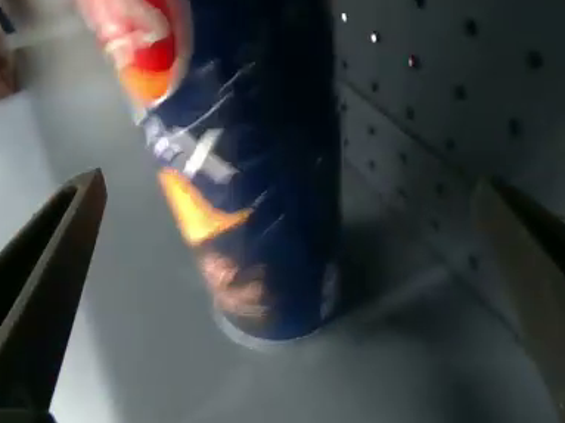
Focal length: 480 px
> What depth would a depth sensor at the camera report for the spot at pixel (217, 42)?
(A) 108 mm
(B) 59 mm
(A) 108 mm
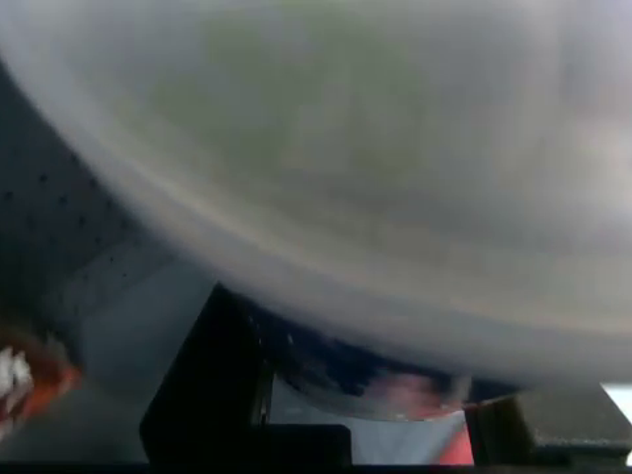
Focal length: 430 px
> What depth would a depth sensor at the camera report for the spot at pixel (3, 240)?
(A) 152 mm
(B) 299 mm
(B) 299 mm
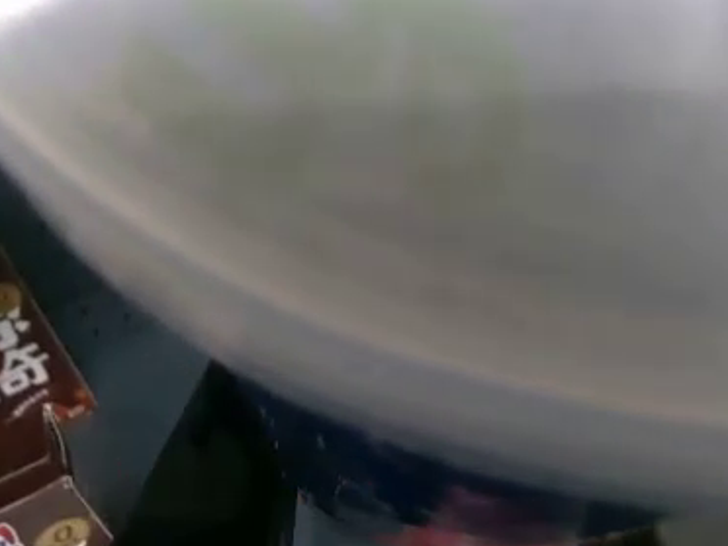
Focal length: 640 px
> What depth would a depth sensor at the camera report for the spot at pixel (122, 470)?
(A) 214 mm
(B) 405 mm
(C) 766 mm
(B) 405 mm
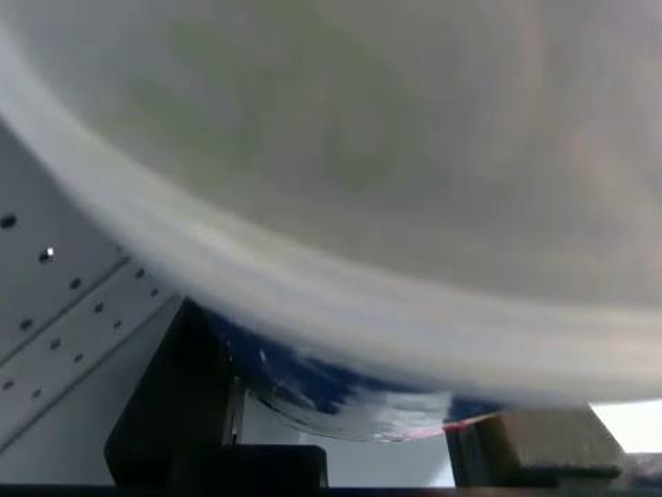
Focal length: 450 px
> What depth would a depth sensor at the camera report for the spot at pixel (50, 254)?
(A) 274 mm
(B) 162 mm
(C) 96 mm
(B) 162 mm
